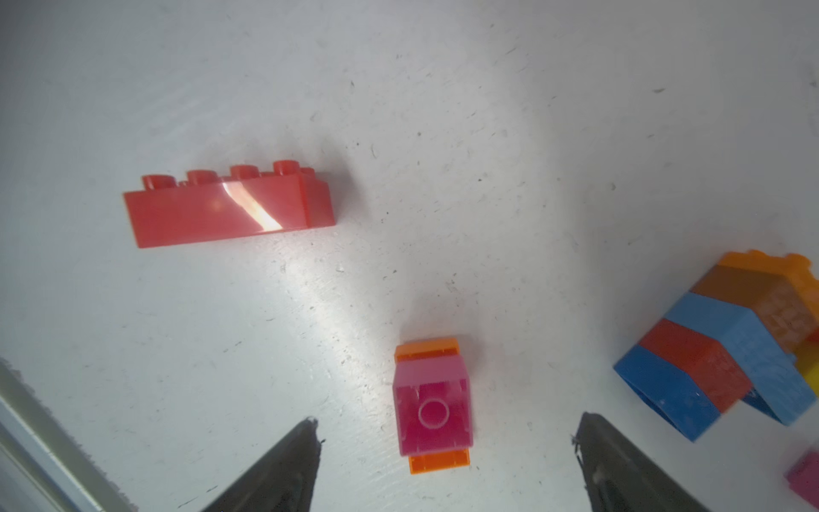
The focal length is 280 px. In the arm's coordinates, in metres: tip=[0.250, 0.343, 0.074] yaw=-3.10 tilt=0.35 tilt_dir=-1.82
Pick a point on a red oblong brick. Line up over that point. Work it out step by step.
Red oblong brick: at (230, 209)
Spot straight below the gripper: (434, 388)
Error right in the image: about -0.077 m
Error up in the image: about 0.068 m
Image right, in the arm's axes = (cos(yaw), sin(yaw)) = (cos(-3.10), sin(-3.10)) = (-0.999, -0.042)
Image up, in the arm's axes = (-sin(yaw), cos(yaw)) = (0.042, -0.999)
Move = error right * image right + error up * image up = -0.077 * (-0.999, -0.042) + 0.068 * (0.042, -0.999) = (0.080, -0.065) m
Goal = tip + move = (0.250, 0.343) + (0.080, -0.065) = (0.330, 0.278) m
Distance to move = sqrt(0.080^2 + (-0.065)^2) = 0.103 m
Lined up before moving (within 0.02 m)? 0.103 >= 0.02, so no
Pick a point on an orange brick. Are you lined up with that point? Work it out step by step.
Orange brick: at (440, 462)
Spot straight below the gripper: (434, 388)
Error right in the image: about 0.005 m
Error up in the image: about -0.044 m
Image right, in the arm's axes = (cos(yaw), sin(yaw)) = (cos(-3.10), sin(-3.10)) = (-0.999, -0.042)
Image up, in the arm's axes = (-sin(yaw), cos(yaw)) = (0.042, -0.999)
Move = error right * image right + error up * image up = 0.005 * (-0.999, -0.042) + (-0.044) * (0.042, -0.999) = (-0.007, 0.044) m
Goal = tip + move = (0.250, 0.343) + (-0.007, 0.044) = (0.243, 0.387) m
Distance to move = sqrt((-0.007)^2 + 0.044^2) = 0.045 m
Lined up (within 0.02 m)? 0.045 >= 0.02, so no
